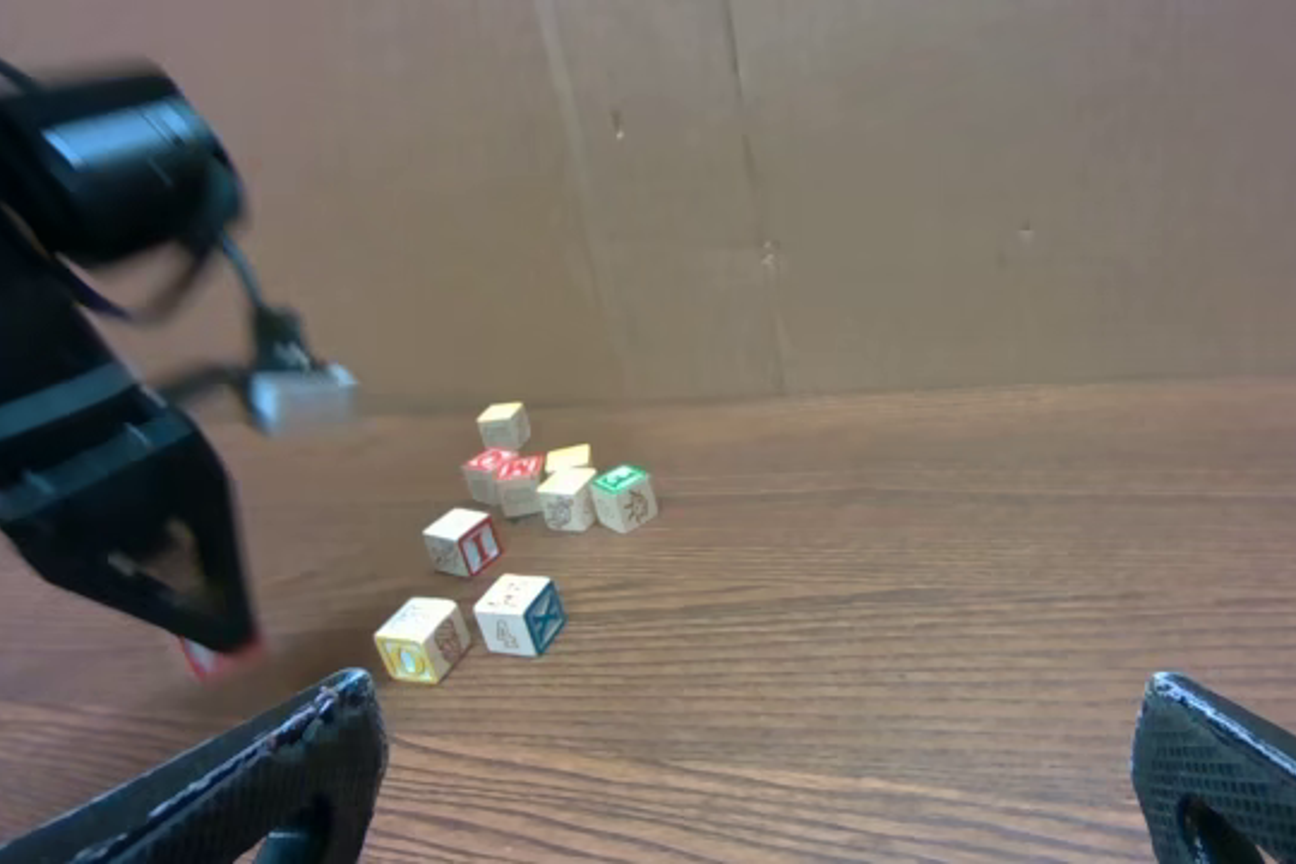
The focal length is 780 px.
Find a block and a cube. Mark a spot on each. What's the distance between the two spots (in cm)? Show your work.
Block: at (517, 610), depth: about 39.1 cm
Cube: at (464, 548), depth: about 47.0 cm
Offset across the image: about 5.9 cm
Depth offset = 47.0 - 39.1 = 7.9 cm
Distance = sqrt(offset across the image^2 + depth offset^2) = sqrt(5.9^2 + 7.9^2) = 9.9 cm
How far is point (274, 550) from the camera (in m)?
0.552
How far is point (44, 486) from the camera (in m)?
0.268
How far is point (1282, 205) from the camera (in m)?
0.504
